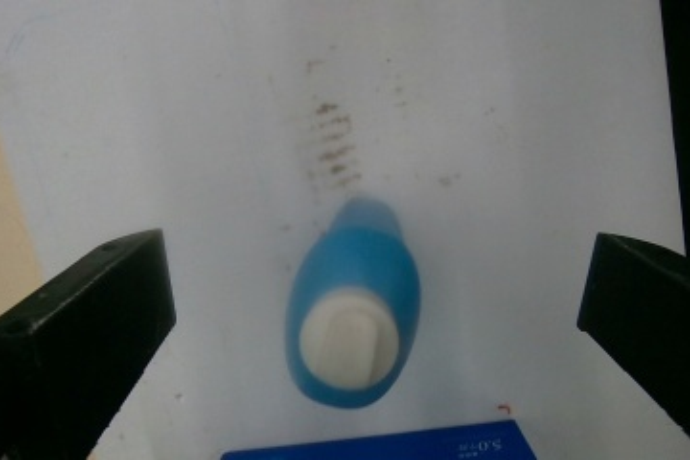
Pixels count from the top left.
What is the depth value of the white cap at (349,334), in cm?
Approximately 13.3 cm
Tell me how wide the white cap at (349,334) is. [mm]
Approximately 32 mm
